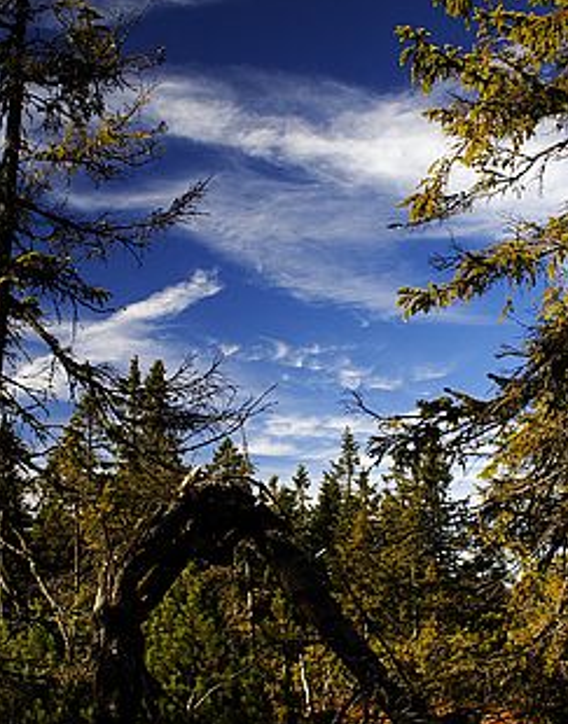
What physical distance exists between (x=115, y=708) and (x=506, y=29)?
9.82 m

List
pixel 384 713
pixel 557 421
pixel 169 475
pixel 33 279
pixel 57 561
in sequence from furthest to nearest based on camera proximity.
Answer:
pixel 33 279
pixel 557 421
pixel 57 561
pixel 169 475
pixel 384 713

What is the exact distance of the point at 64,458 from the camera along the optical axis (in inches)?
224

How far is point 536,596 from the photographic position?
32.7 ft

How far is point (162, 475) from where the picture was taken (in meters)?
4.89

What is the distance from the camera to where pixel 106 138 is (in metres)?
13.1

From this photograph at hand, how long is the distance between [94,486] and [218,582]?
49.7 inches

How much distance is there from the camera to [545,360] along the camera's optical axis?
10.5 metres

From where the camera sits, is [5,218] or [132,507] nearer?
[132,507]

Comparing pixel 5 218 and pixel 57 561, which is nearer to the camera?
pixel 57 561

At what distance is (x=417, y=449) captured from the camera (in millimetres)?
10996

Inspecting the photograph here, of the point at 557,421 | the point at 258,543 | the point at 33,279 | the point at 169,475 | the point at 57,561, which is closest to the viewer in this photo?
the point at 258,543

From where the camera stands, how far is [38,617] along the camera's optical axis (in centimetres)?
529

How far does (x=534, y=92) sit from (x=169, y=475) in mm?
8178

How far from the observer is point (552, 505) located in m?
10.00

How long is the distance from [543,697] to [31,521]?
6.77 meters

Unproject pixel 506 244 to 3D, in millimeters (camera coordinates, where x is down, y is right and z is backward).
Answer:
(-1616, 3050, -10396)

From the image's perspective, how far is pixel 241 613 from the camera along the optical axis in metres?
4.42

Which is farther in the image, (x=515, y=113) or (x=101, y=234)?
(x=101, y=234)

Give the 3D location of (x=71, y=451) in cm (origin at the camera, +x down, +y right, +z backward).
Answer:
(72, -166, -649)

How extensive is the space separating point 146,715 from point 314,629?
1071 mm

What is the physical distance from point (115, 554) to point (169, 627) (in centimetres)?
1389

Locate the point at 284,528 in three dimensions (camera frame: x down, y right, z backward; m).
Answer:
(0.89, 0.01, -4.20)
